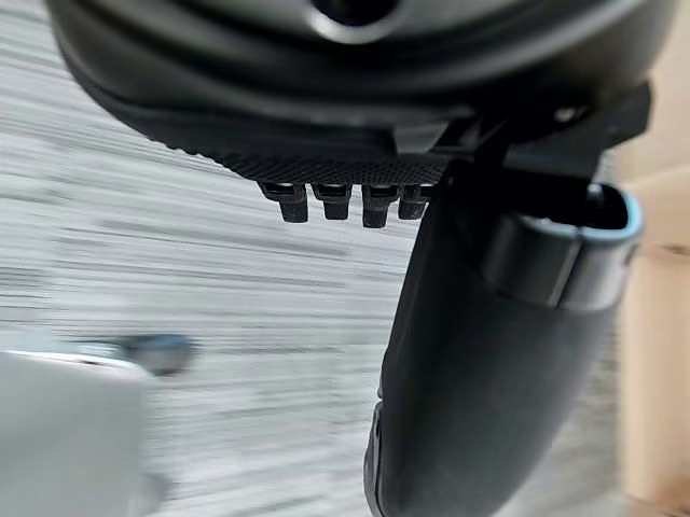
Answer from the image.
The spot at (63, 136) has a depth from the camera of 0.495 m.
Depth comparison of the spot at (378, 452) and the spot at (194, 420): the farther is the spot at (194, 420).
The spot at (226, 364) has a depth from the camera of 0.570 m.
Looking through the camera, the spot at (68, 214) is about 0.489 m away.
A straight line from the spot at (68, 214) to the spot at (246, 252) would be 0.263 m long.
